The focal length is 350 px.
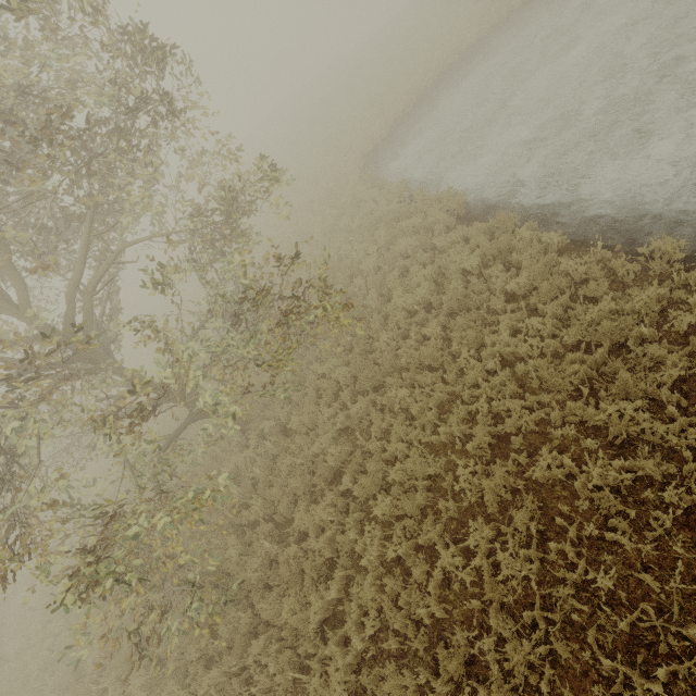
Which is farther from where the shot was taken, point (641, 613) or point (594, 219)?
point (594, 219)

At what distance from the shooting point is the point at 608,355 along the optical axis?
6160mm

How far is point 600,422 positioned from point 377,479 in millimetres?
4050

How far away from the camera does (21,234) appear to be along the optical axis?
5859 mm

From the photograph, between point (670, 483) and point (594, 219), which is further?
point (594, 219)

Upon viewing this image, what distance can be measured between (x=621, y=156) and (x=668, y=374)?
6.61m

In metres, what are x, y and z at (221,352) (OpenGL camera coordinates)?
(-2.58, -0.10, -7.09)

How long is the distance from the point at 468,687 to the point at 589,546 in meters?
2.51

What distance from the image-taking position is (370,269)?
12023 mm

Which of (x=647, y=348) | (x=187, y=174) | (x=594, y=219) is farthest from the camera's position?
(x=187, y=174)

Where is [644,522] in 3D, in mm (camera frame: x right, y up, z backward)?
(4052, -2386, -4758)

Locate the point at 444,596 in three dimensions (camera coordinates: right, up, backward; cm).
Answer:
(157, -405, -567)

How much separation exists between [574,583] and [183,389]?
8.97 metres

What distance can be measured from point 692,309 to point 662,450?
2531 millimetres

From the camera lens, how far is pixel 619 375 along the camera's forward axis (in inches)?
207

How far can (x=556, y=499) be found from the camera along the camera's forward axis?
5477mm

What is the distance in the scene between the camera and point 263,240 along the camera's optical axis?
1916 centimetres

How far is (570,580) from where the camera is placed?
475 cm

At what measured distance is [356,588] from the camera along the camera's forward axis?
6.36m

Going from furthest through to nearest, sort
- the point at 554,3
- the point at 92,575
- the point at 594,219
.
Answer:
the point at 554,3 → the point at 594,219 → the point at 92,575

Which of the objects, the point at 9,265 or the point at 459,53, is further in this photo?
the point at 459,53
